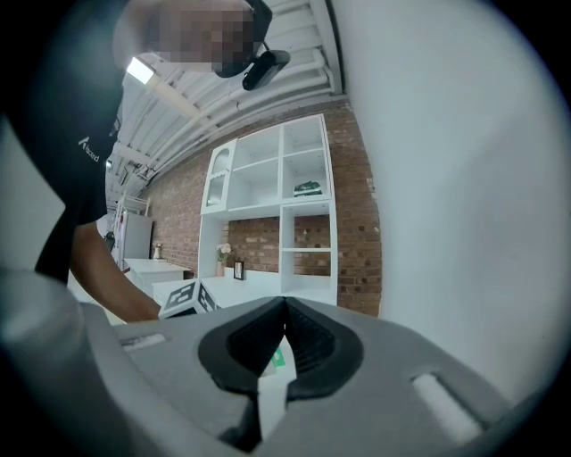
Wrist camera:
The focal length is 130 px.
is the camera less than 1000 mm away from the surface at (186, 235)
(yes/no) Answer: no
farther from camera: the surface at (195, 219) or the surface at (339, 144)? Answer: the surface at (195, 219)
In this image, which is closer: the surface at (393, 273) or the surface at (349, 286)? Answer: the surface at (393, 273)
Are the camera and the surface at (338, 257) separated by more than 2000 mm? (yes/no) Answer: no
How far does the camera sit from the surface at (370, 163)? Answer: 909 mm
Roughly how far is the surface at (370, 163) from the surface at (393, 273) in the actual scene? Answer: 817 mm
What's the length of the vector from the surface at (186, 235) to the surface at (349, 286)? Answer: 1963 mm
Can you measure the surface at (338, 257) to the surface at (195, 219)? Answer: 1692 mm
